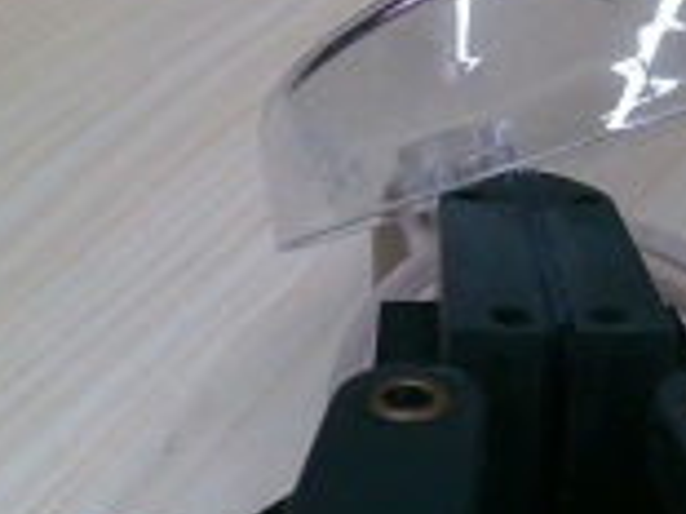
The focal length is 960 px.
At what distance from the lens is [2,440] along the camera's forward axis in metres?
0.258

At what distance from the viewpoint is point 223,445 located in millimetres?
253

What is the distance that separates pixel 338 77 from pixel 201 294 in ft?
0.504

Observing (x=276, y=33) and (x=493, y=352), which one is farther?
(x=276, y=33)

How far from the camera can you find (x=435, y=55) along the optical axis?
0.119m

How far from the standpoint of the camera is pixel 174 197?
0.999 feet

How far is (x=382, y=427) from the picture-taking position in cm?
7.2

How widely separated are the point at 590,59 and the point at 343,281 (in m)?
0.172

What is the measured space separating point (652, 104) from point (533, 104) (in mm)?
15

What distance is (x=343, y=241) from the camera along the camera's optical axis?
29.0cm

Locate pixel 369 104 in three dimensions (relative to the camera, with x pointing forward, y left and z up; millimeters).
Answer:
(129, -4, 20)

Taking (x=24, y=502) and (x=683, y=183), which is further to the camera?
(x=683, y=183)

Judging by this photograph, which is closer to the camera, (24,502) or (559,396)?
(559,396)

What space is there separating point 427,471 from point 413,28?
0.069 metres

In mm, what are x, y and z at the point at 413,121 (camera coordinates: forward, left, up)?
(121, -9, 17)

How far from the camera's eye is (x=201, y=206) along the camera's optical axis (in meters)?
0.302

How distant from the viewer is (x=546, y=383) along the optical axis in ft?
0.276

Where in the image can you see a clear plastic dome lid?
(573, 55)
